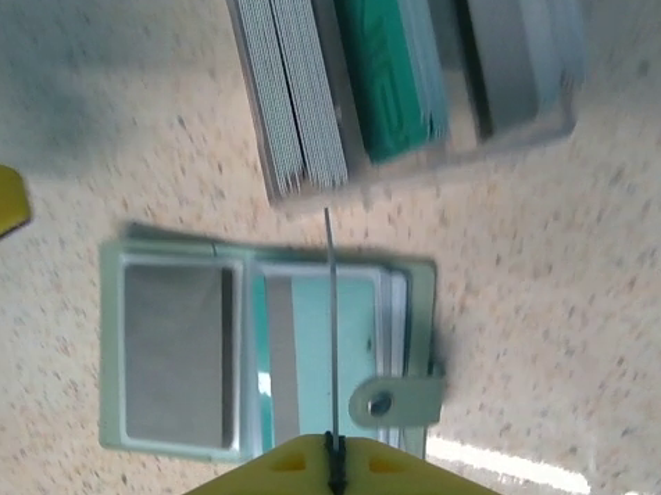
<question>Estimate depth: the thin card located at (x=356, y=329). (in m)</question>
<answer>0.225 meters</answer>
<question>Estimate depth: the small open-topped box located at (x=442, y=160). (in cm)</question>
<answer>21.5 centimeters</answer>
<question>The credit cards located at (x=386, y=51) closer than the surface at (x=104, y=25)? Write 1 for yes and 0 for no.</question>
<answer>1</answer>
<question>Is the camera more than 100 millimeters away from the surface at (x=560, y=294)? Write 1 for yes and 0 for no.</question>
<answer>1</answer>
